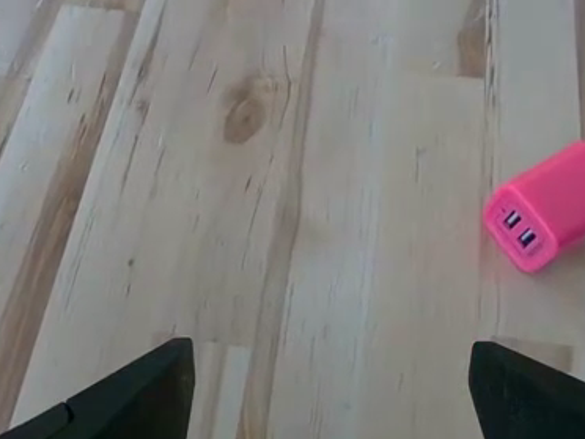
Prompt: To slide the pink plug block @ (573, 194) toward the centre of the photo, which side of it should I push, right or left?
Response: right

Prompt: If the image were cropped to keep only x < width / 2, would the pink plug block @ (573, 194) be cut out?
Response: yes

